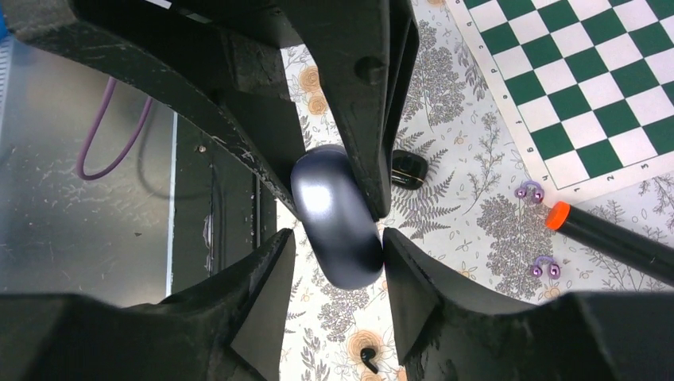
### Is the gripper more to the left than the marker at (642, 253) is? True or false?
True

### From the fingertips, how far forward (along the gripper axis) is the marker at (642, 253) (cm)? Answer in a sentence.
The approach depth from the fingertips to the marker at (642, 253) is about 9.1 cm.

